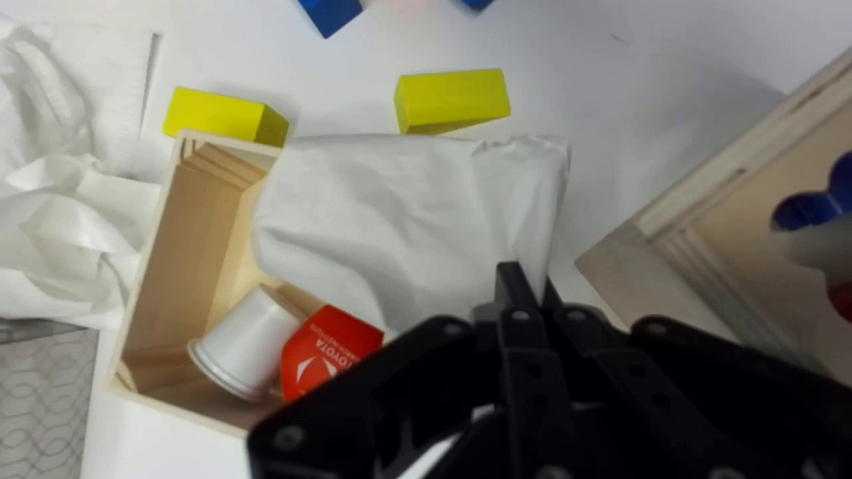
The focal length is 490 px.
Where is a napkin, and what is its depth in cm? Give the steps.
Location: (407, 219)
Opposite edges: (251, 235), (553, 236)
Size in the image = √((553 - 251)² + (236 - 235)²) = 302 px
Actual size ≈ 10.3 cm
Depth = focal length × actual size / size in the image = 490 × 10.3 / 302 = 16.7 cm
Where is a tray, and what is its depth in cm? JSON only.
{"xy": [169, 267], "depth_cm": 24.5}
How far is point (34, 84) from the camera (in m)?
0.282
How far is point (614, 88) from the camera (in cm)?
26.4
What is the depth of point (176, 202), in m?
0.240
